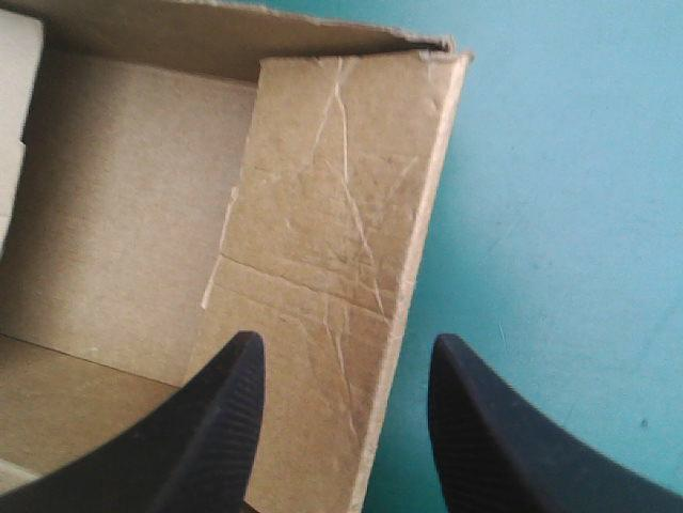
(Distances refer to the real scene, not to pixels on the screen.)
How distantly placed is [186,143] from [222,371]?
0.222m

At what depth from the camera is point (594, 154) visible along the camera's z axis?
26.9 cm

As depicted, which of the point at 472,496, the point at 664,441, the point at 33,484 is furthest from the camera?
the point at 664,441

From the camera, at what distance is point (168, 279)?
29.6 cm

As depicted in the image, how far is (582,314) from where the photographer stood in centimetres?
26.5

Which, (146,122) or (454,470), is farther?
(146,122)

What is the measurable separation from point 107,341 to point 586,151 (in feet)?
0.912

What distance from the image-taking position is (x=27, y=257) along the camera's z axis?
31.0 centimetres

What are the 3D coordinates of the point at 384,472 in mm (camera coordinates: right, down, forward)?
(23, 126, 278)

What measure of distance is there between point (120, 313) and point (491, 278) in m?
0.205

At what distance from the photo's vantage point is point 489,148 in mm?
279

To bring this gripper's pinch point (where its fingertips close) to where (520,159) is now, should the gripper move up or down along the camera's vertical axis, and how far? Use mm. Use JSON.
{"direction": "up", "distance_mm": 70}

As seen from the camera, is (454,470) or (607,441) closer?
(454,470)

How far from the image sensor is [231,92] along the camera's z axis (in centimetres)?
29.3

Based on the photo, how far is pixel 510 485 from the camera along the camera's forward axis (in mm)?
70

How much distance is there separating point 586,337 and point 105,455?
0.811 feet

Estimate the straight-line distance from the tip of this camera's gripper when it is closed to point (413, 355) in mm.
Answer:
163

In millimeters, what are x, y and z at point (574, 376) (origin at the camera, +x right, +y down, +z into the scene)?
(116, 72, 263)

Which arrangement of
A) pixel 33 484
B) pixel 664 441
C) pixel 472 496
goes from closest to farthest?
pixel 33 484 → pixel 472 496 → pixel 664 441

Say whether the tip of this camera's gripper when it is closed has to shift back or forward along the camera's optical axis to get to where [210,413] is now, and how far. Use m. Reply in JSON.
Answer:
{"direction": "back", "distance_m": 0.039}

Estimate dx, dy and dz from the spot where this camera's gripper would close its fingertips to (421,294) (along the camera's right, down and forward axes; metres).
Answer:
(0.041, 0.001, 0.157)

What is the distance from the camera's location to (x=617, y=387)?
259 millimetres

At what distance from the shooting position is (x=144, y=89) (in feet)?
0.986

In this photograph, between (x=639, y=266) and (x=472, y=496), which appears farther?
(x=639, y=266)

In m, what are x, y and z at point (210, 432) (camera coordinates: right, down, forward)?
(-0.019, 0.030, 0.079)

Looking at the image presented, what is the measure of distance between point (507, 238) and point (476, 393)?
194 mm

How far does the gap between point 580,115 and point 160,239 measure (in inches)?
9.21
